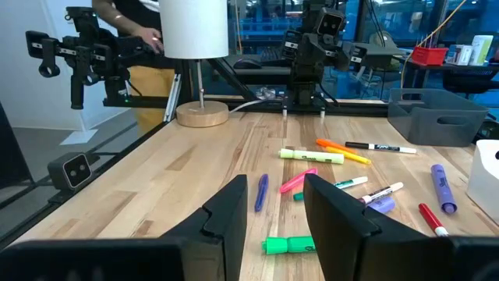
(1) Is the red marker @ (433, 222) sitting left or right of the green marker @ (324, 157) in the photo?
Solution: right
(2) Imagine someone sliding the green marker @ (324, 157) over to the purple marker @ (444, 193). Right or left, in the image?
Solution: right
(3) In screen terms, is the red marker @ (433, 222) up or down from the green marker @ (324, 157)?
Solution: down
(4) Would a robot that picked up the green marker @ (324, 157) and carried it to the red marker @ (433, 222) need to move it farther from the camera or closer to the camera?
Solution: closer
